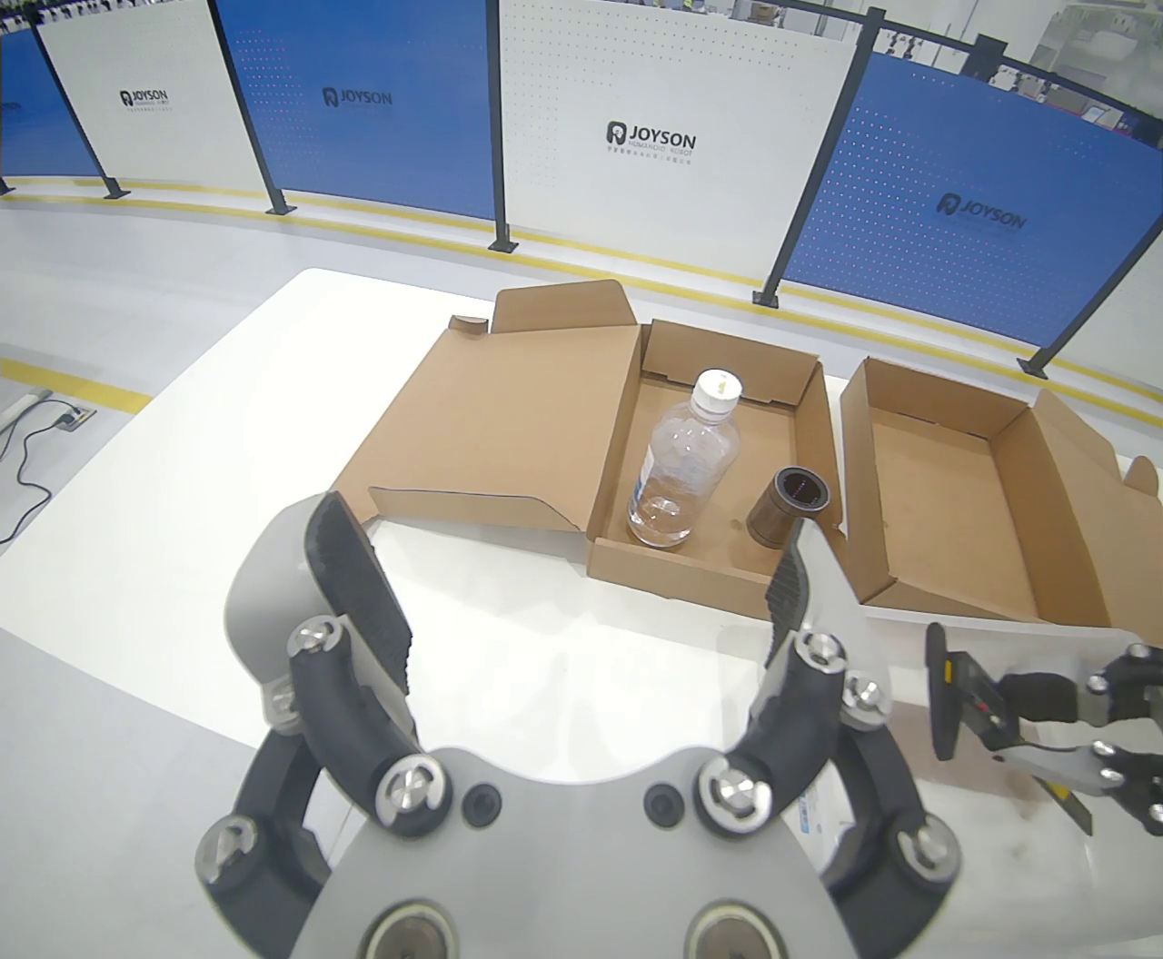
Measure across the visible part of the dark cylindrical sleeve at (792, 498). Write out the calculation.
Actual size ≈ 8.2 cm
Opposite edges: (751, 535), (817, 476)
Size in the image = √((817 − 751)² + (535 − 476)²) = 89 px
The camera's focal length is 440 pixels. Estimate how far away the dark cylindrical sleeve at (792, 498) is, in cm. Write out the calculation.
Depth = focal length × actual size / size in the image = 440 × 8.2 / 89 = 40.5 cm
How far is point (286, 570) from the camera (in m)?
0.087
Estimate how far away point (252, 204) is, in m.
2.577
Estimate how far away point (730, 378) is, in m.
0.291
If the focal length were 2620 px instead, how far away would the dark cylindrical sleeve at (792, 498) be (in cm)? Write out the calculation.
Depth = focal length × actual size / size in the image = 2620 × 8.2 / 89 = 241.4 cm
